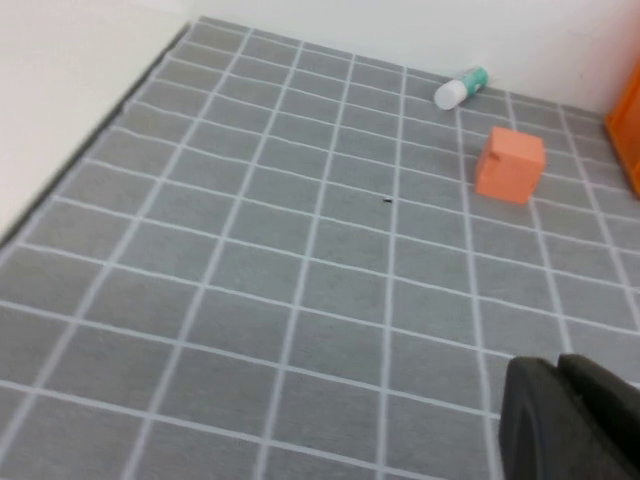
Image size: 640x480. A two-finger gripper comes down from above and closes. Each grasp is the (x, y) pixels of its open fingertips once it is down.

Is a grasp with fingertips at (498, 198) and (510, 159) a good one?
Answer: Yes

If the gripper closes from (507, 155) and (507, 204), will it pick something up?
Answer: Yes

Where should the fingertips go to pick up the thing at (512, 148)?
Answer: [[461, 164], [543, 189]]

